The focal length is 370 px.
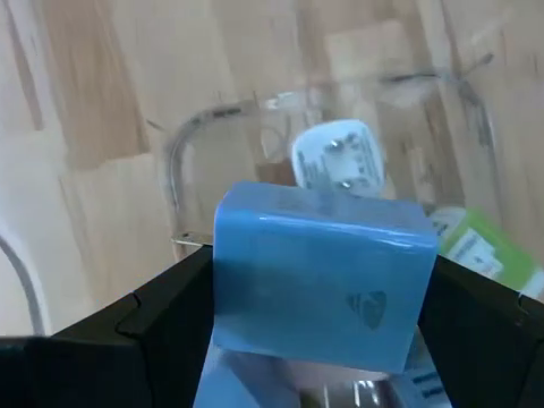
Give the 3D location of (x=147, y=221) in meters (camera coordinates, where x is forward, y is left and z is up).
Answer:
(0.173, 0.058, -0.008)

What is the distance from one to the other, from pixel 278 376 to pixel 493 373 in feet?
0.259

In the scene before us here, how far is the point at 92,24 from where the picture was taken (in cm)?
17.1

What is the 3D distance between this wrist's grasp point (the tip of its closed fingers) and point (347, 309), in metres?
0.019

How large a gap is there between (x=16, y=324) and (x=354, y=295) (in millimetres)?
172

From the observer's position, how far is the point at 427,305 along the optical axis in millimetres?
91

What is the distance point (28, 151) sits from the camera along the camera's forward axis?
174 mm

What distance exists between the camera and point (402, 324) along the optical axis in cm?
9.1

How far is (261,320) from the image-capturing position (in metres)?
0.097

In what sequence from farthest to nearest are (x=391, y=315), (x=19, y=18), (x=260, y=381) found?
(x=19, y=18) → (x=260, y=381) → (x=391, y=315)

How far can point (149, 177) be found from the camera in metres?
0.172

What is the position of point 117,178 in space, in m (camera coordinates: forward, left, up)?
(0.173, 0.072, 0.012)

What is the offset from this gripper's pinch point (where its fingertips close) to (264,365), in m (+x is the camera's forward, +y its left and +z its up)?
(0.016, 0.015, -0.035)

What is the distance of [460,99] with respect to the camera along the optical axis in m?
0.168

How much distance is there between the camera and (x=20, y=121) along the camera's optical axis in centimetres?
17.3

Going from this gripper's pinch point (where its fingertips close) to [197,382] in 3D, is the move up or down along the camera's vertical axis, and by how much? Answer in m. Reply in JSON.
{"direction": "down", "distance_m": 0.023}

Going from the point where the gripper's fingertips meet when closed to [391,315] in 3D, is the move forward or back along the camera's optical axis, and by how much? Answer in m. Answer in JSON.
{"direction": "back", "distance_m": 0.018}

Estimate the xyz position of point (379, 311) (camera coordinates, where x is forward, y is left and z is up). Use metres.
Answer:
(0.091, -0.027, -0.027)

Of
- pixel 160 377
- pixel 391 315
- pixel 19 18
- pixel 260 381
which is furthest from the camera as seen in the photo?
pixel 19 18

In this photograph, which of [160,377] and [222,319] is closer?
[160,377]

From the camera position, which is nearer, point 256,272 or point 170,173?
point 256,272

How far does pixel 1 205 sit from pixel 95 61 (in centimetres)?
8.1

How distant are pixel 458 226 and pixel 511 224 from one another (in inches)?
2.42

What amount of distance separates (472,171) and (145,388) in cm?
16.4

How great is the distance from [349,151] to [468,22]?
0.331 ft

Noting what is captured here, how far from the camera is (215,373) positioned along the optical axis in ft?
0.366

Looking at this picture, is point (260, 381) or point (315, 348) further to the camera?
point (260, 381)
